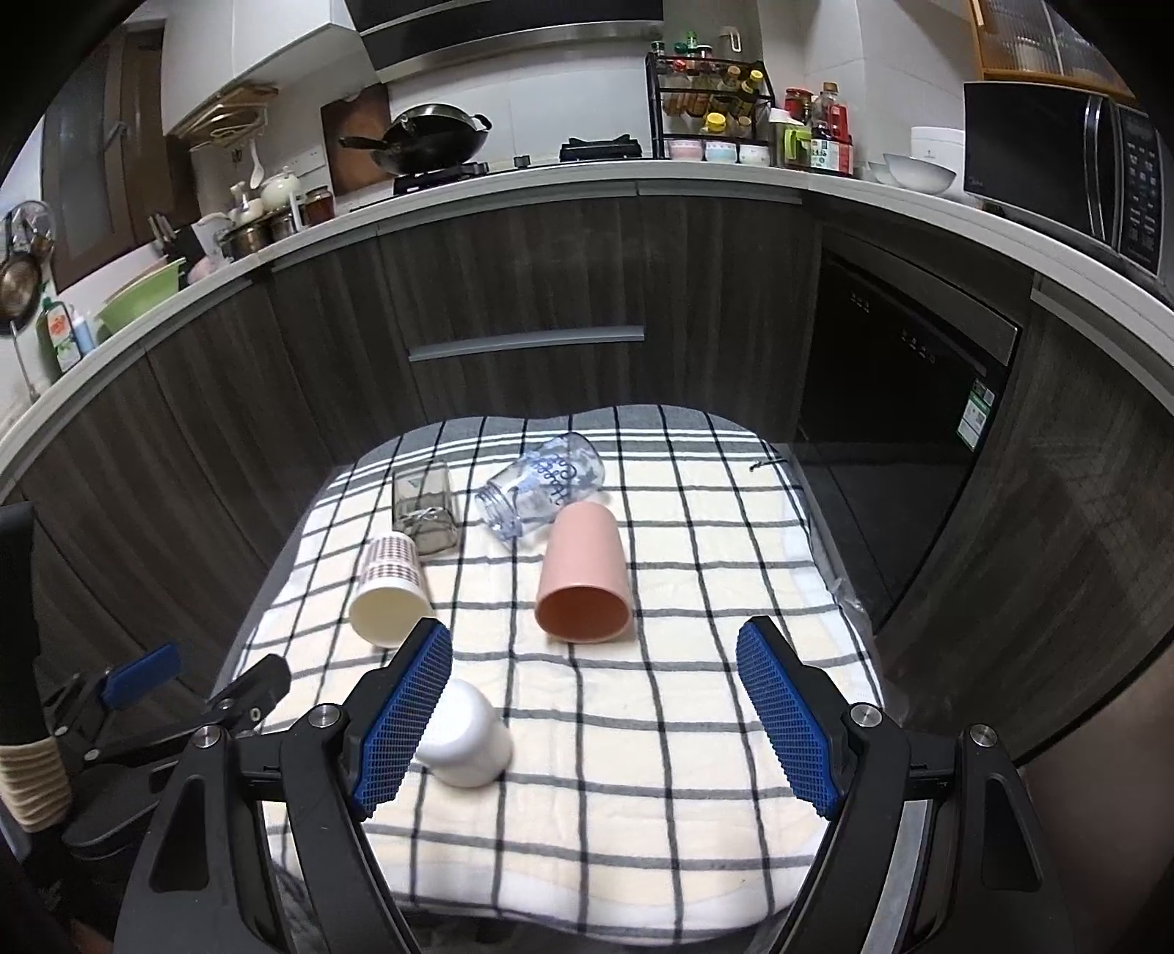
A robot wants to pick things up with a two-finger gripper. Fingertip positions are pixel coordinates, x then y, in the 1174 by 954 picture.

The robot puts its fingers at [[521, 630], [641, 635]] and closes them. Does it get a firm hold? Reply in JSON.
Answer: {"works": false, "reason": "misses"}

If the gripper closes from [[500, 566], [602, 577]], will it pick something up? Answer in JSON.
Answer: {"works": false, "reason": "finger_hits_object"}

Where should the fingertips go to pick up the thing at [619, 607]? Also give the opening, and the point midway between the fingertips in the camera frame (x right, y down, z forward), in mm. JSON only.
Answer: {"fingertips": [[536, 566], [637, 561]], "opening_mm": 85, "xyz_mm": [-7, 50, 372]}

